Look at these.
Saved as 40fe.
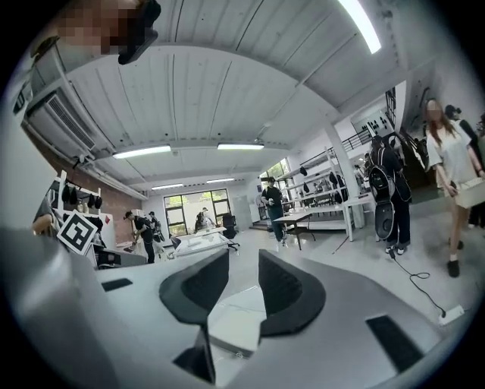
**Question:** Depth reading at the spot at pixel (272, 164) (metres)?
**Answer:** 4.53 meters

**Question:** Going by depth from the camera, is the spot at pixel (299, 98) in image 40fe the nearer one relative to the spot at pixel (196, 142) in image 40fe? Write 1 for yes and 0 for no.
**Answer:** 1

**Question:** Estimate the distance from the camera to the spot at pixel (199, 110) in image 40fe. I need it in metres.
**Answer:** 1.74 meters

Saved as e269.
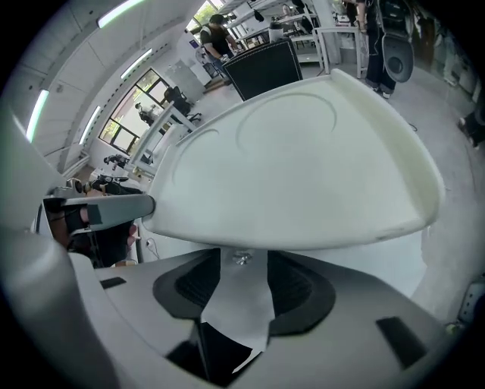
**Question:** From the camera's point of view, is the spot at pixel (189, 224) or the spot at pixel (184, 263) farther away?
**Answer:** the spot at pixel (189, 224)

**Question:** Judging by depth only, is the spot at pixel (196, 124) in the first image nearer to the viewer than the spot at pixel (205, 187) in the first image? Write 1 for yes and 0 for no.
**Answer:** 1

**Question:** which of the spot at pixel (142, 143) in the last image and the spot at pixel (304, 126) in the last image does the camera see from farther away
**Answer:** the spot at pixel (142, 143) in the last image

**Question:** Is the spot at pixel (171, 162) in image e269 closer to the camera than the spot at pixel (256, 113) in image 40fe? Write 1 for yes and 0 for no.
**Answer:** 1

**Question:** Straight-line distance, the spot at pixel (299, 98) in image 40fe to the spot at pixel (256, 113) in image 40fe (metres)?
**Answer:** 0.95 meters

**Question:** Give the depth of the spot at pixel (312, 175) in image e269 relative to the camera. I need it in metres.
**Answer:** 0.05 meters

